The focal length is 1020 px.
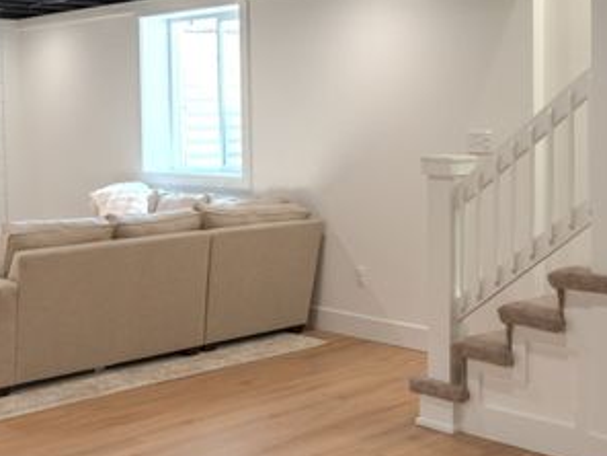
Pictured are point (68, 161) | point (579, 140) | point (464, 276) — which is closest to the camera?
point (464, 276)

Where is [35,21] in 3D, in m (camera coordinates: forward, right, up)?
(9.22, -2.43, 1.87)

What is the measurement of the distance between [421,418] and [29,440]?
177 cm

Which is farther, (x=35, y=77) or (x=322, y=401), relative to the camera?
(x=35, y=77)

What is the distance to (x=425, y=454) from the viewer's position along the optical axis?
4.34 meters

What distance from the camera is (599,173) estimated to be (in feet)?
13.1

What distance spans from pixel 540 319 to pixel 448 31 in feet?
7.56

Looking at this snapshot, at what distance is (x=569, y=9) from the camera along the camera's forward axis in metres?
5.48

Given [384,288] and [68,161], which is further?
[68,161]

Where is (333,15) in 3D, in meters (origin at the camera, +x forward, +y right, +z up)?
(6.49, 0.19, 1.37)

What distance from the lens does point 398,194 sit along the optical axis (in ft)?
20.5

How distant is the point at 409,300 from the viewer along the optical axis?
6.24 meters

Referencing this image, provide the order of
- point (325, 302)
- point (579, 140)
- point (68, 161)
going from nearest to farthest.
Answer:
point (579, 140)
point (325, 302)
point (68, 161)

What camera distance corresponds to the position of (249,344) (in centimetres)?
636

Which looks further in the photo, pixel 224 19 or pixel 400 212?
pixel 224 19

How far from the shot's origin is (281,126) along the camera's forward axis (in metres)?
6.94

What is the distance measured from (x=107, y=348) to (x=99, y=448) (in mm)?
1158

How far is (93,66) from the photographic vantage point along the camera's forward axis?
8659 millimetres

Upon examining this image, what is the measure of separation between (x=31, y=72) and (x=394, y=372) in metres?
5.26

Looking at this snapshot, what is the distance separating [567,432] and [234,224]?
2589 mm

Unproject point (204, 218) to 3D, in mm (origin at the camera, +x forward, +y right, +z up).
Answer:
(6048, -585, 58)

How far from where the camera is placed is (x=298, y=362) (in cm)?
594

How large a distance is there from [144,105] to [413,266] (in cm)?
303
